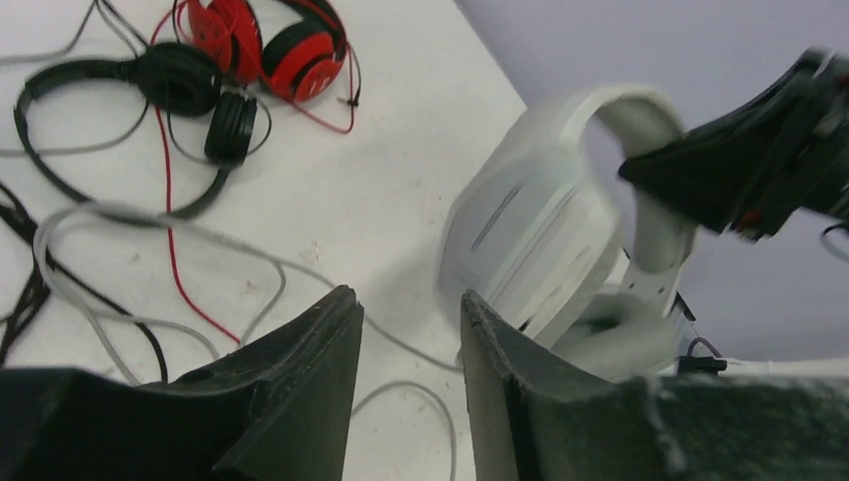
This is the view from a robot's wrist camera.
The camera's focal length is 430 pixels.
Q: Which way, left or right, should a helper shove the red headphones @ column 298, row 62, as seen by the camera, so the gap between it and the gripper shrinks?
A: right
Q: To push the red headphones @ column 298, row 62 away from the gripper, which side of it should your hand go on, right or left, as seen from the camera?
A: right
